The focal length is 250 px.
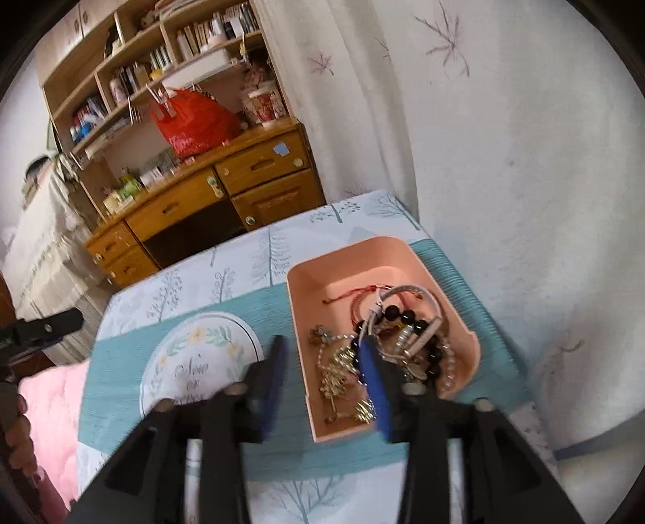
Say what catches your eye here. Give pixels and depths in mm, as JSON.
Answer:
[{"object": "pink tray", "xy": [407, 252], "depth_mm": 237}]

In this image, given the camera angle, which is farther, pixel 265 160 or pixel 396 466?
pixel 265 160

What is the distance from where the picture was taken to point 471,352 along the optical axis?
156mm

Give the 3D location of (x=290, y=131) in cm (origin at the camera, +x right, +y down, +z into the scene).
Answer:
(-11.8, -51.4, 75.7)

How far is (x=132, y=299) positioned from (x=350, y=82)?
2.059 ft

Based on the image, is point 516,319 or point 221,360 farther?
point 221,360

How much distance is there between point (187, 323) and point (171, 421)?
298mm

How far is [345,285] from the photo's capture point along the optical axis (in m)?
0.280

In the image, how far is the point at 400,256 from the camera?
25.6 centimetres

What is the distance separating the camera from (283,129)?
74.7 cm

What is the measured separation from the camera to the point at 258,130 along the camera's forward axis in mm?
864

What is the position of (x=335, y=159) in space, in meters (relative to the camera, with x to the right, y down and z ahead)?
(0.028, -0.288, 0.552)

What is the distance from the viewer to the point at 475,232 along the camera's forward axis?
19.4 cm

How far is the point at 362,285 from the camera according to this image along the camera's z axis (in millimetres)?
274

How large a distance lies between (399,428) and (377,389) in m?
0.021

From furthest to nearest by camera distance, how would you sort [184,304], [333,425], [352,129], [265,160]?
[265,160], [352,129], [184,304], [333,425]

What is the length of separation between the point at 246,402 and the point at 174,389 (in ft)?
0.826

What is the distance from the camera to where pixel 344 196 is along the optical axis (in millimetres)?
632
